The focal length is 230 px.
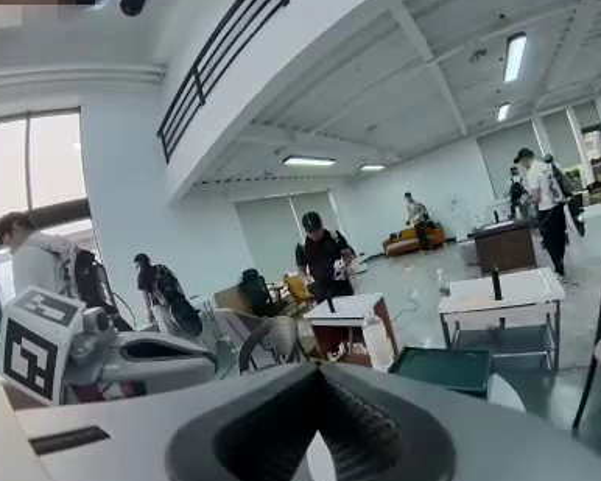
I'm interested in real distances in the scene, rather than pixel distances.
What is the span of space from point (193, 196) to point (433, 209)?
5.244 m

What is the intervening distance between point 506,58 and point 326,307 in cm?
319.7

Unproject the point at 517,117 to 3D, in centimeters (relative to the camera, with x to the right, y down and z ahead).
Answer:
(456.6, -271.9, 350.1)

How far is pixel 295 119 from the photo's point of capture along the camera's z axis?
112.56 inches

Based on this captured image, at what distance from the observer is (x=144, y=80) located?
3498mm

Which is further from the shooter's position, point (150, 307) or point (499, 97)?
point (499, 97)

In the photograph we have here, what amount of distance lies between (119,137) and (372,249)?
605.4 centimetres

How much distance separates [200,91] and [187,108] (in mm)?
436

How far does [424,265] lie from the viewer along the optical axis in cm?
442.2

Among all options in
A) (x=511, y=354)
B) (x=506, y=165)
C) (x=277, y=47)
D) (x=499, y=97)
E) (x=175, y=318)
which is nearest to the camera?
(x=511, y=354)

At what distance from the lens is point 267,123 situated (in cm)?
278.0

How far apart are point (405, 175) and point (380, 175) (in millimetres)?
629

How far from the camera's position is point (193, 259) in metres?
3.846

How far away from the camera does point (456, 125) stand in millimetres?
4070

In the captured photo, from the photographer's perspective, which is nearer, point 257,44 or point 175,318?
point 257,44

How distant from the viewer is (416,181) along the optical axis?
5269mm

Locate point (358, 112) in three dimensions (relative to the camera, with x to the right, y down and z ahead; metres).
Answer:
(0.800, -1.827, 3.053)

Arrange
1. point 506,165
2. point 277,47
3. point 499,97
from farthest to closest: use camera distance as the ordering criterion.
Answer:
1. point 506,165
2. point 499,97
3. point 277,47

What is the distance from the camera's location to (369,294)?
76.98 inches

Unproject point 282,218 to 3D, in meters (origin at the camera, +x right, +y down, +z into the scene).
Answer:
(-0.411, -0.496, 5.329)

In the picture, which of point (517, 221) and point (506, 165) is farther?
point (506, 165)

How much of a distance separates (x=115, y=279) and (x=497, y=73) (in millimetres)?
6355

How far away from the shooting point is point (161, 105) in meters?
3.791
